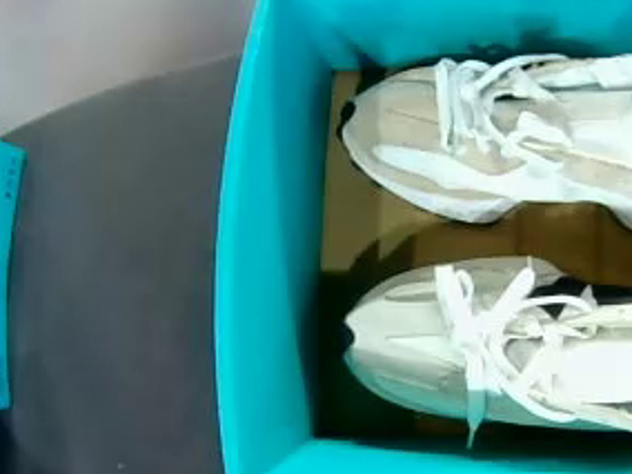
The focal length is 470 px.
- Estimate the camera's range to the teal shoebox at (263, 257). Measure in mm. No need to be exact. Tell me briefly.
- 258 mm.
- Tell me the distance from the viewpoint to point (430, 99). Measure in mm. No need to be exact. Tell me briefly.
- Approximately 268 mm.
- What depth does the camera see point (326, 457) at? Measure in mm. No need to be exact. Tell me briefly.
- Maybe 262 mm.
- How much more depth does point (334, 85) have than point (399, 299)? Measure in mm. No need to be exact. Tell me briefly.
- Around 109 mm deeper.
